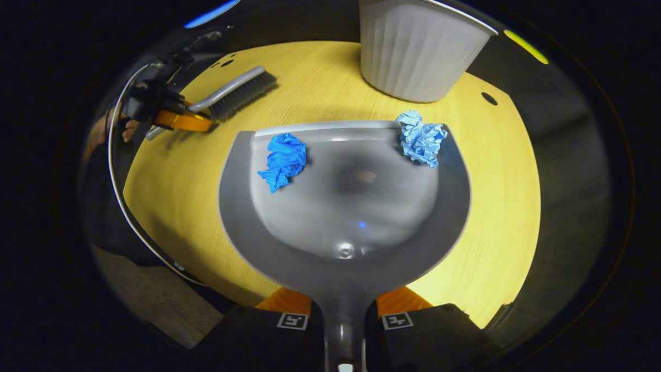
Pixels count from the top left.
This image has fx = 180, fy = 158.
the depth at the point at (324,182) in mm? 164 mm.
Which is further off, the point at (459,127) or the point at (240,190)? The point at (459,127).
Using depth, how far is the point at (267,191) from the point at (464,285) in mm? 245 mm.
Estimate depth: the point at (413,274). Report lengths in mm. 97 mm.
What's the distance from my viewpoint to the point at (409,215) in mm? 145 mm.
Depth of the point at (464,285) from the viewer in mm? 125 mm.
